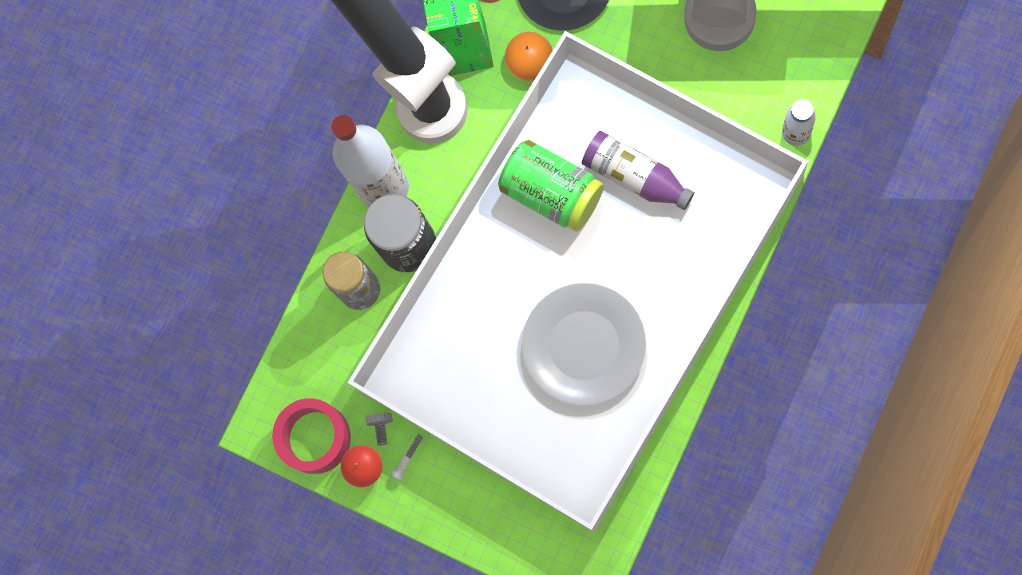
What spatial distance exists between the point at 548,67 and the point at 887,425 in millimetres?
963

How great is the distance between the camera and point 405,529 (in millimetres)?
2224

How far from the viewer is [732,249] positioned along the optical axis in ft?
7.408

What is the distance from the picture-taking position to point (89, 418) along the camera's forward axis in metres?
3.181

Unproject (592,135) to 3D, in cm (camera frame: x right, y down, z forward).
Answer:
(12.1, -22.6, 231.4)

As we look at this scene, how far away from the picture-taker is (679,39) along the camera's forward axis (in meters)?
2.334

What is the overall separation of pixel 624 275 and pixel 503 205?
0.209 m

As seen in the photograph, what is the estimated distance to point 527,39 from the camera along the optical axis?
7.512 feet

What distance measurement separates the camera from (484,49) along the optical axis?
7.468ft

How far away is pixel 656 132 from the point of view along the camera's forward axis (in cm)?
230.5

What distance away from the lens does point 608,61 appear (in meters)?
2.271

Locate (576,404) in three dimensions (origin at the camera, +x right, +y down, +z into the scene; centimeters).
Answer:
(9.4, 16.6, 221.6)

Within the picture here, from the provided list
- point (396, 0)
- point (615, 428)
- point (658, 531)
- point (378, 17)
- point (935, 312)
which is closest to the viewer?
point (378, 17)

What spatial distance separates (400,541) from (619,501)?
96.0 cm

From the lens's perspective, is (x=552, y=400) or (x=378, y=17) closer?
(x=378, y=17)

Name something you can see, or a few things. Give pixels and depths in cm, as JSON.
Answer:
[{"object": "bottle", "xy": [798, 122], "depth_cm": 219.9}, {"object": "bolt", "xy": [379, 426], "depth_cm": 223.3}]

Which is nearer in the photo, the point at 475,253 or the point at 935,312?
the point at 475,253

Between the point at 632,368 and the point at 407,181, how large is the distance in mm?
438
